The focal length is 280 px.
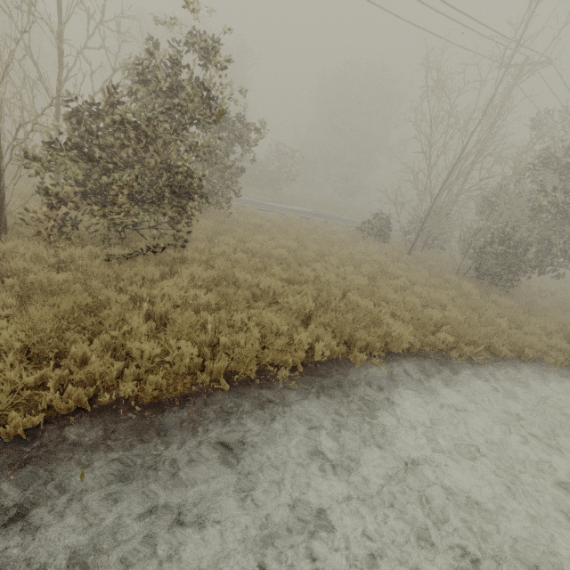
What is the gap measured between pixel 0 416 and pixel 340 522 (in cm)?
408

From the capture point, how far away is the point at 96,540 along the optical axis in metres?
2.60

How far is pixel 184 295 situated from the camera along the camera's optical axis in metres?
6.21

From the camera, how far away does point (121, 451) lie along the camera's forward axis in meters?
3.29

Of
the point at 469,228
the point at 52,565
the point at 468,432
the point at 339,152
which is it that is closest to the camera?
the point at 52,565

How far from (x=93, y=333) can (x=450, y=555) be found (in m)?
5.88

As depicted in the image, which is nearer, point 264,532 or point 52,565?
point 52,565

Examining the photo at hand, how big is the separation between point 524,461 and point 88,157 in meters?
10.0

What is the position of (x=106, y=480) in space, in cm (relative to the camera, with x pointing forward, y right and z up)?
(301, -188, -206)

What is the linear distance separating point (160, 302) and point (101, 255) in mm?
2856

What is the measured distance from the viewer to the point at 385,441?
4.48 metres

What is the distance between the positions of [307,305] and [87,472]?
486cm

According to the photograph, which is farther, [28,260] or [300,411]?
[28,260]

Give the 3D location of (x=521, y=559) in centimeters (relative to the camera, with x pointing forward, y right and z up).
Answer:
(352, 292, -339)

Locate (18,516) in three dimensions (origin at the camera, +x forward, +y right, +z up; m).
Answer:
(2.59, -2.42, -2.10)

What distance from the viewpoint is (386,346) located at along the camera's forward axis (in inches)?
274

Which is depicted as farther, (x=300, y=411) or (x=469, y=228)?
(x=469, y=228)

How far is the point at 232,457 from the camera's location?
359 cm

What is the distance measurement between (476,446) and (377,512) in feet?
8.45

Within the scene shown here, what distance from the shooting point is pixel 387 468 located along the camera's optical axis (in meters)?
4.09

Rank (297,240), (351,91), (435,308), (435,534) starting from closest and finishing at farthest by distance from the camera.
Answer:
(435,534) < (435,308) < (297,240) < (351,91)
